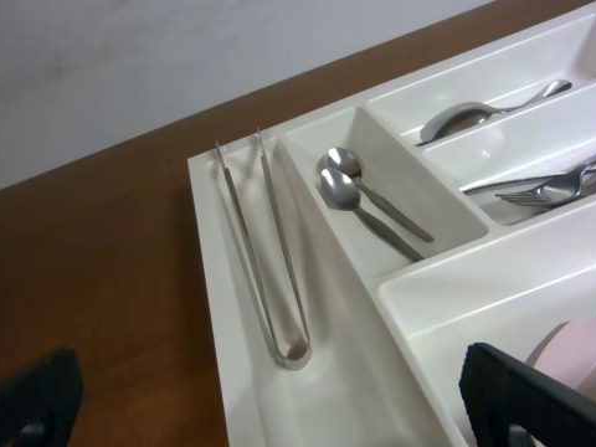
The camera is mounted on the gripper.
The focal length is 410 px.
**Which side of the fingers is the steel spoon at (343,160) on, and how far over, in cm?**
right by 6.7

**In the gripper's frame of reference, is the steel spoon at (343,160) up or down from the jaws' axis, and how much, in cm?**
down by 4.6

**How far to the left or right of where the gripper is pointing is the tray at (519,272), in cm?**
right by 15.0

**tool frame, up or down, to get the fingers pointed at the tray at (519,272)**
down

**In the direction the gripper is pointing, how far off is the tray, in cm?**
13.6

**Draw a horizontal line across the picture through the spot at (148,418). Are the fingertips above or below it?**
above

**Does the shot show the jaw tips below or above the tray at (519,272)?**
below

